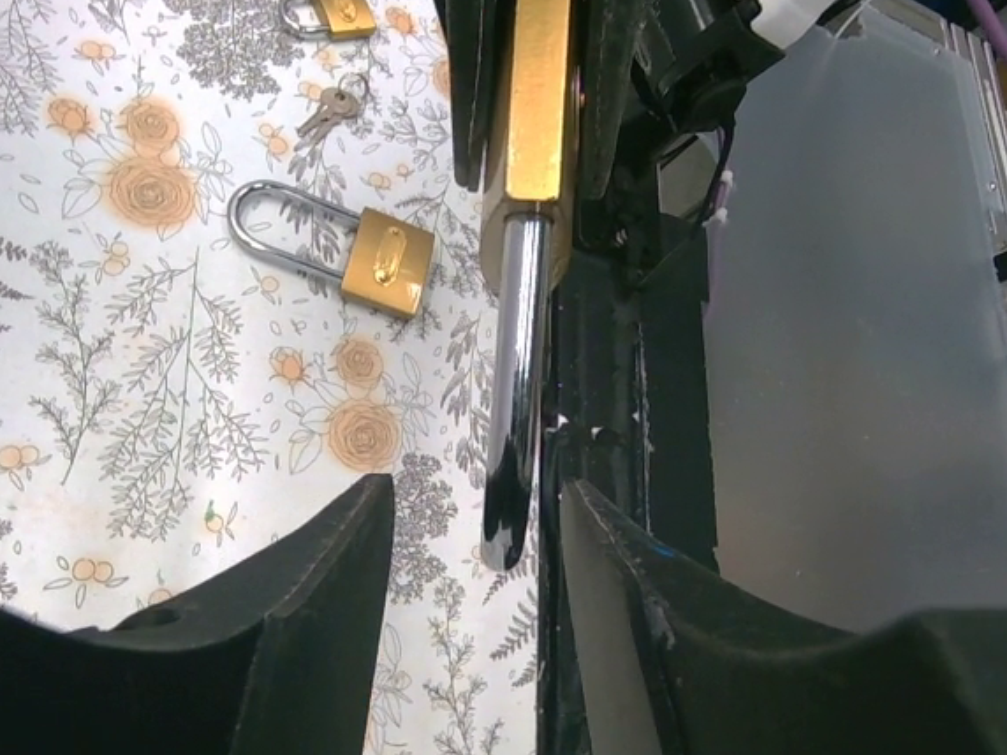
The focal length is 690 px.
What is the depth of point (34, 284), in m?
0.331
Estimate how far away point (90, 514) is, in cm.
31.5
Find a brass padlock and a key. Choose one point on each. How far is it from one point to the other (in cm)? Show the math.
Brass padlock: at (345, 14), depth ≈ 43.3 cm
Key: at (338, 102), depth ≈ 42.6 cm
Gap across the image ≈ 6.0 cm
Depth gap = 43.3 - 42.6 = 0.7 cm
Straight-line distance = sqrt(gap across the image^2 + depth gap^2) = sqrt(6.0^2 + 0.7^2) = 6.0 cm
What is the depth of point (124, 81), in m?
0.375
